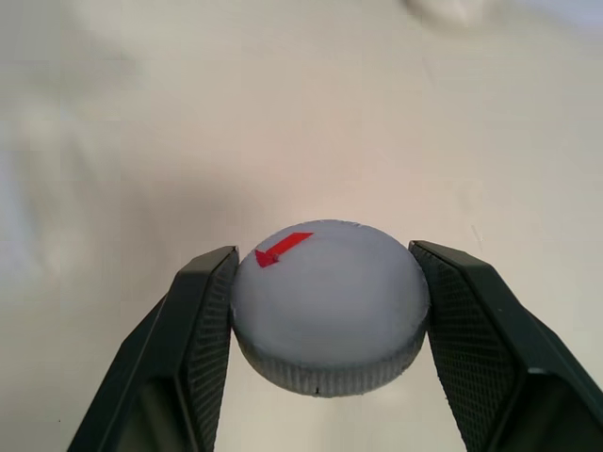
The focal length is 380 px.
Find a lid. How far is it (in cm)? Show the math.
Location: (329, 305)
Opposite edges: (231, 308), (429, 308)
Size in the image = 429 - 231 = 198 px
Real size: about 4.4 cm
Depth = focal length * real size / size in the image = 380 * 4.4 / 198 = 8.4 cm
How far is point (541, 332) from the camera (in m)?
0.06
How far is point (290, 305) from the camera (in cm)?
8.1
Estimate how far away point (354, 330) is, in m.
0.07
